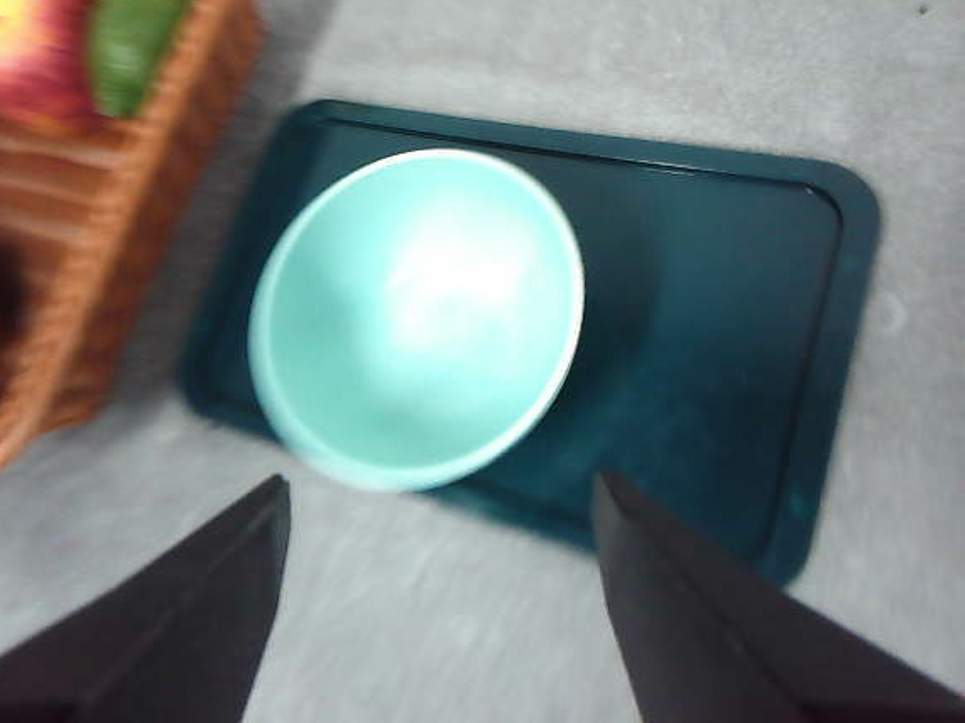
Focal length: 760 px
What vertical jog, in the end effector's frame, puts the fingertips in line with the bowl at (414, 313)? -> 4.3 cm down
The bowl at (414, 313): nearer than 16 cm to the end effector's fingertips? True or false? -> False
